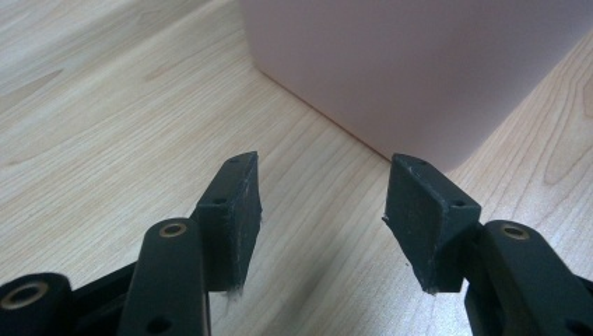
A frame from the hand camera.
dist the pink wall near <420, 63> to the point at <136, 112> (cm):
16.4
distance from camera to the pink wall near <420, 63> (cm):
10.9
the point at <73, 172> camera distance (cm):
16.8
